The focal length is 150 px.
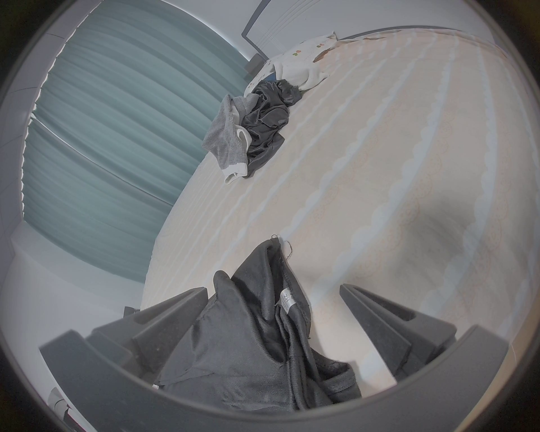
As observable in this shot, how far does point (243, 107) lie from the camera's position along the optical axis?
31.1 cm

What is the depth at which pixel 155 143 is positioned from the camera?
3.580ft

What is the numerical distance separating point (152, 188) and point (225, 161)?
148.0 centimetres

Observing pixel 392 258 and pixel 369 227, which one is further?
pixel 369 227

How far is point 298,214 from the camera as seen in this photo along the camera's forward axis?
0.584 ft

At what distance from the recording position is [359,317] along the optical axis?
65mm

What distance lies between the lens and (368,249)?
107 millimetres

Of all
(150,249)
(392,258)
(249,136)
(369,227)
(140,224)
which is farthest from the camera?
(150,249)

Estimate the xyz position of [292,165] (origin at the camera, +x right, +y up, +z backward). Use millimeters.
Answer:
(37, 83, -229)

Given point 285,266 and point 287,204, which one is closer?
point 285,266

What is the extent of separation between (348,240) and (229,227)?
220 mm

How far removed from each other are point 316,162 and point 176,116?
5.054ft

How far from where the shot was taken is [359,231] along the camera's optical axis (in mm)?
119

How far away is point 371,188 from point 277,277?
132mm

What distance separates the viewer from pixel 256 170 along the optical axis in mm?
310

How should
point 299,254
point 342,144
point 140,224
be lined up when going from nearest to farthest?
point 299,254
point 342,144
point 140,224

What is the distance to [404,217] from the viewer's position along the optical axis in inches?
3.74

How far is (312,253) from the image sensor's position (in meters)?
0.14

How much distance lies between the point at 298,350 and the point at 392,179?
0.17m

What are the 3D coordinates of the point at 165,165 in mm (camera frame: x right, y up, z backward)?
(-1064, 523, -1250)

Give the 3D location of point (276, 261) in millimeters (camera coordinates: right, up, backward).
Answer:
(7, -51, -159)

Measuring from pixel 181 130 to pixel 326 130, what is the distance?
4.915 ft
